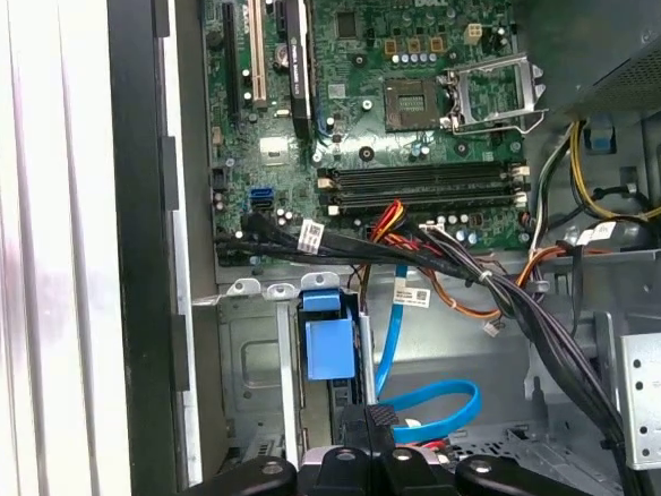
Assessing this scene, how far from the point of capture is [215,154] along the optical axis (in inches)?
13.59

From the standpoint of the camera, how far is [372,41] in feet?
1.15

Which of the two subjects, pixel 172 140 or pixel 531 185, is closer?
pixel 172 140

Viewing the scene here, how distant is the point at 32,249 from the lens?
357 millimetres

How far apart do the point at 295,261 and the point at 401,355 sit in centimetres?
13.1

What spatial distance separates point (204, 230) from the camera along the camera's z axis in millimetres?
311

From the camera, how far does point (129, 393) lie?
0.594 feet

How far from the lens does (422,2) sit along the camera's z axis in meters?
0.36

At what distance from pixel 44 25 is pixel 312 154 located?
245 mm

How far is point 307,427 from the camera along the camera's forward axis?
0.20 meters

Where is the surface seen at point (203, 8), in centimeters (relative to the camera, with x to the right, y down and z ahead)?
(-10.0, -18.9, 35.5)

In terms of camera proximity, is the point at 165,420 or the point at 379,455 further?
the point at 165,420

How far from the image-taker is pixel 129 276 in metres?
0.18

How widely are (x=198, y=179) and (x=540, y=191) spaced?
256 mm

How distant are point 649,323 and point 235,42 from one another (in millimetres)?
328

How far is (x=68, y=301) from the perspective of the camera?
13.99 inches

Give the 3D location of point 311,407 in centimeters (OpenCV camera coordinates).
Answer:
(-0.8, 7.2, 20.4)

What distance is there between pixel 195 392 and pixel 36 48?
33.7 cm

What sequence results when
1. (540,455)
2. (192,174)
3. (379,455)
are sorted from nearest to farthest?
(379,455) → (192,174) → (540,455)

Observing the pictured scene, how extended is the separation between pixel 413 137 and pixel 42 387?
1.153 feet

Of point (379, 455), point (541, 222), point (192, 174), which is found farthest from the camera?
point (541, 222)

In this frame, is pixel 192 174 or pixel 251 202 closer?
pixel 192 174

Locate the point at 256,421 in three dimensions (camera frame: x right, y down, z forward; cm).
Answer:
(-5.7, 13.5, 34.7)
